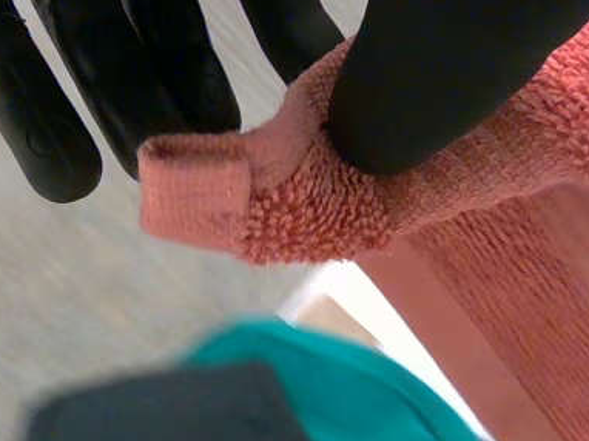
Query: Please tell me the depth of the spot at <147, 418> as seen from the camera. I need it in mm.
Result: 354 mm
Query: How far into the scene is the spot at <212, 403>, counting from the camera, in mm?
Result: 362 mm
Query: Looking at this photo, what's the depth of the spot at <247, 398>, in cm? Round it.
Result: 36 cm
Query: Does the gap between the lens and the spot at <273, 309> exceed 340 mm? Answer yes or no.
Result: yes
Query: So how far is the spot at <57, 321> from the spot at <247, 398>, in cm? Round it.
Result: 35 cm
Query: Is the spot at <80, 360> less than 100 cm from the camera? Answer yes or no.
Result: yes
